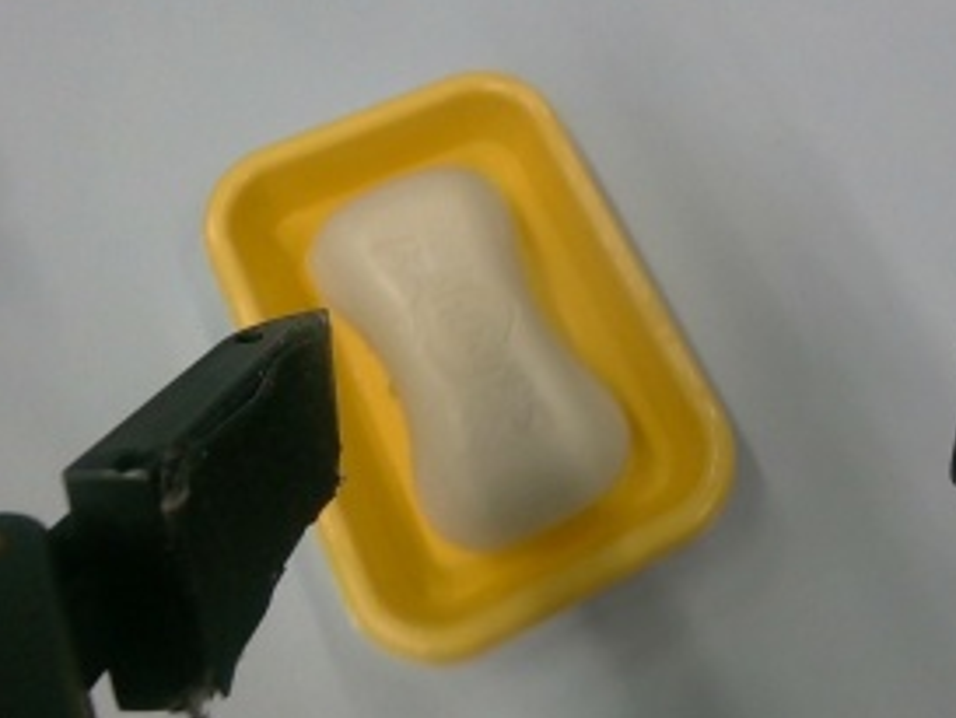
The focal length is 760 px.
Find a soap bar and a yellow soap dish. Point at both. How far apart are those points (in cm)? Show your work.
Soap bar: at (516, 425), depth ≈ 16.5 cm
Yellow soap dish: at (439, 597), depth ≈ 16.8 cm
Difference in the image plane ≈ 4.2 cm
Depth difference = 16.8 - 16.5 = 0.3 cm
Straight-line distance = sqrt(difference in the image plane^2 + depth difference^2) = sqrt(4.2^2 + 0.3^2) = 4.2 cm
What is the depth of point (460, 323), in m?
0.17
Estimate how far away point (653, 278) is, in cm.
22.4
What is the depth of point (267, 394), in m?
0.07
